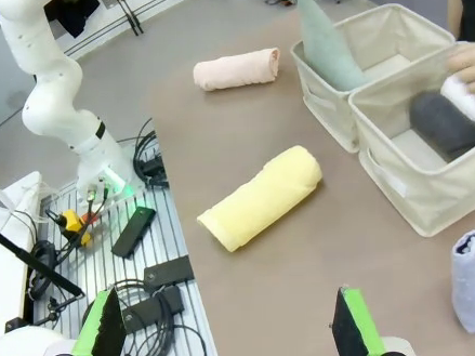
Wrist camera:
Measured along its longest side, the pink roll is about 22.1 cm.
